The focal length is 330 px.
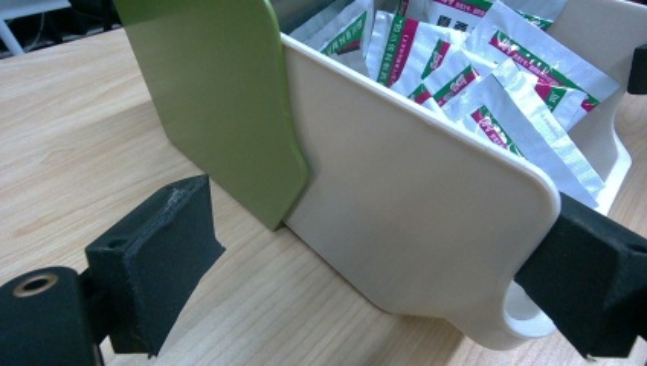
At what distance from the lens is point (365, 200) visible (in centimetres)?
10.9

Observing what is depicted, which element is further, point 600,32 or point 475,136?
point 600,32

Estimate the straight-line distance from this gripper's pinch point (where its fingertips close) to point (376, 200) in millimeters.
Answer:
12

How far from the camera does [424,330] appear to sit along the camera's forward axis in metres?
0.15

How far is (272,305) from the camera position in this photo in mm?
162

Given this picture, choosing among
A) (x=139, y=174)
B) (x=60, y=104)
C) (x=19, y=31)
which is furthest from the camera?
(x=19, y=31)

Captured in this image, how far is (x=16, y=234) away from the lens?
0.19m

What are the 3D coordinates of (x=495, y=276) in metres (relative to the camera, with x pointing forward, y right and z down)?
(0.088, 0.046, 0.025)

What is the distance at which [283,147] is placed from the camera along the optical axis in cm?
12.9

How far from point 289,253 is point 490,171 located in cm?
13.1

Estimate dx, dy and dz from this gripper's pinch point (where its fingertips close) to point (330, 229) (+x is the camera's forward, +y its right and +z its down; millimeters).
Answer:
(34, -7, 13)

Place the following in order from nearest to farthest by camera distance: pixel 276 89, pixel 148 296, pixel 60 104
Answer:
pixel 148 296 < pixel 276 89 < pixel 60 104

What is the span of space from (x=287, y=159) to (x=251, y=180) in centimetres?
4.6

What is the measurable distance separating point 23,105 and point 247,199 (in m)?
0.23

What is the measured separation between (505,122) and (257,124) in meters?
0.11

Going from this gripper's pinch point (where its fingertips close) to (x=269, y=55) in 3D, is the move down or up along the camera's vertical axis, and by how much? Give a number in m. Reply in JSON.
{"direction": "up", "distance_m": 0.048}

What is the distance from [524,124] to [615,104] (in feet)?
0.19

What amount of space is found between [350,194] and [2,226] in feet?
0.69

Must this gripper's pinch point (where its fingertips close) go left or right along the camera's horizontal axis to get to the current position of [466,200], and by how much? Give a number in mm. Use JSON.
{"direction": "right", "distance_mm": 25}

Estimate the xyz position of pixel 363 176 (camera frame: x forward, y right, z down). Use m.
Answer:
(0.102, 0.012, -0.002)

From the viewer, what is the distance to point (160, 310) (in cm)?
6.5

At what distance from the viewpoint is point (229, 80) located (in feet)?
0.43

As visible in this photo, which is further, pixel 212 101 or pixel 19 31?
pixel 19 31

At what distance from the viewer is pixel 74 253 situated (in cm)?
17.8

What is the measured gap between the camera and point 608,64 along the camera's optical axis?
0.487 feet

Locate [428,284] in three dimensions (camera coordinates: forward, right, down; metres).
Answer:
(0.111, 0.035, 0.034)

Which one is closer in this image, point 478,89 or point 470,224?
point 470,224
